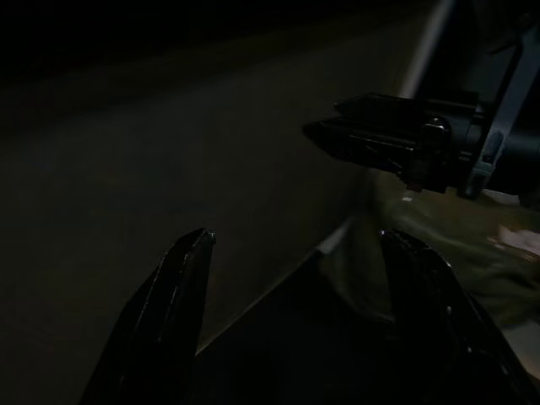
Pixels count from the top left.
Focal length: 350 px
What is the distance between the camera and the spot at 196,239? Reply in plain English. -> The spot at 196,239 is at a depth of 10.3 cm.
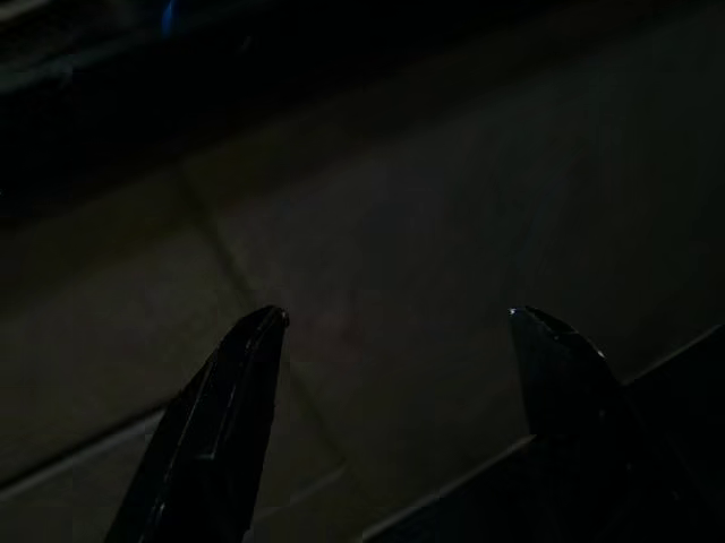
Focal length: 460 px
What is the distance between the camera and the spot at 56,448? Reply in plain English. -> The spot at 56,448 is at a depth of 34.9 cm.
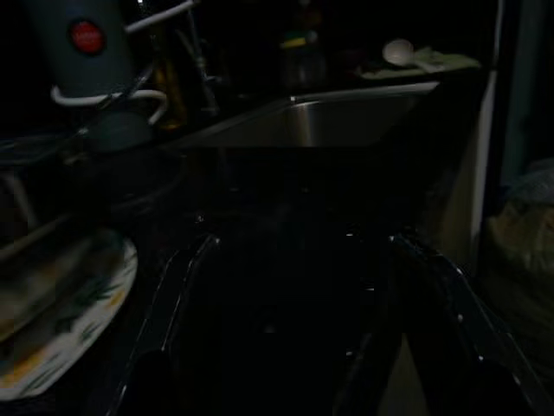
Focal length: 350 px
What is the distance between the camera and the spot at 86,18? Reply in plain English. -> The spot at 86,18 is at a depth of 48.1 cm.
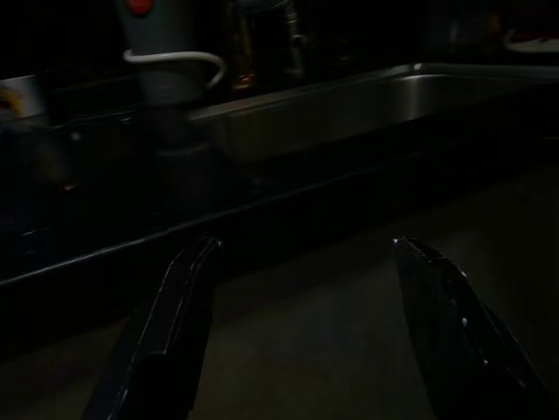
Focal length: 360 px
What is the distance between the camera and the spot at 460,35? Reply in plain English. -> The spot at 460,35 is at a depth of 80.8 cm.
